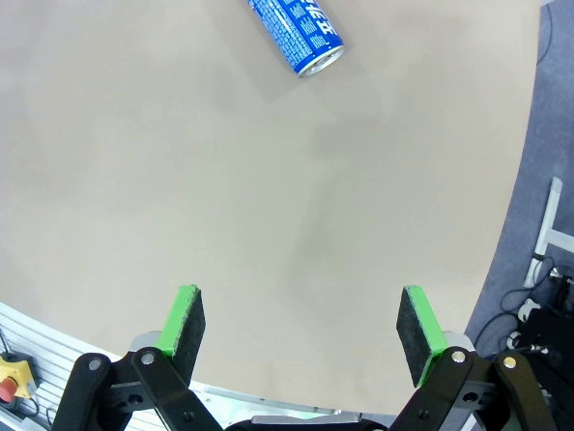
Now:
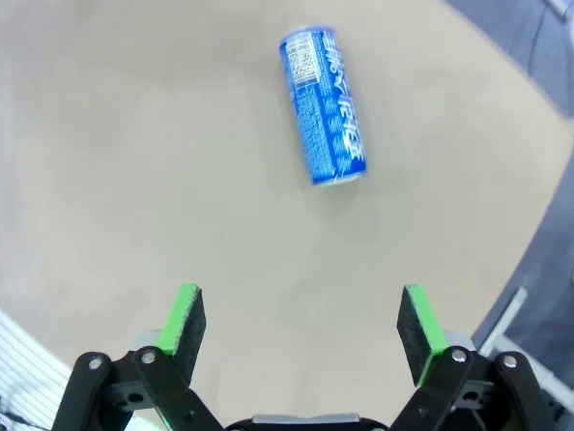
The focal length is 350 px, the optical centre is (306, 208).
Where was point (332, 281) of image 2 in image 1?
[352, 168]
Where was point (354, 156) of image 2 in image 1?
[326, 31]
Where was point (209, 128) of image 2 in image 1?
[188, 64]
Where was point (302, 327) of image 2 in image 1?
[338, 225]
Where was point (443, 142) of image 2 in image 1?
[410, 9]
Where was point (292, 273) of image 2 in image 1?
[309, 172]
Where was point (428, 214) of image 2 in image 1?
[422, 77]
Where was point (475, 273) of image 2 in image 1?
[492, 126]
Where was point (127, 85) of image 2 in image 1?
[103, 58]
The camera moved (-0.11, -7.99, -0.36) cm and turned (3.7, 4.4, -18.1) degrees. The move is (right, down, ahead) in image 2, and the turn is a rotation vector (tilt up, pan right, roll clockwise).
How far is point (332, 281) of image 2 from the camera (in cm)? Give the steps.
In image 1: (352, 168)
Lens distortion: small
Without the rotation = (352, 168) rotated by (-3.7, -4.4, 18.1) degrees = (332, 202)
Shift in y = 202 - 281 = -79 px
Pixels from centre = 202 - 208 = -6 px
Depth = (focal length · move down - pixels from centre · move ahead) / shift = (350 · (-7.99) - (-6) · (-0.36)) / (-79) = (-2796.5 - 2.16) / (-79) = -2798.66 / (-79) = 35.4 cm
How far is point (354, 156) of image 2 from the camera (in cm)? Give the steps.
In image 1: (326, 31)
Lens distortion: too large to triangulate
Depth ≈ 28.4 cm
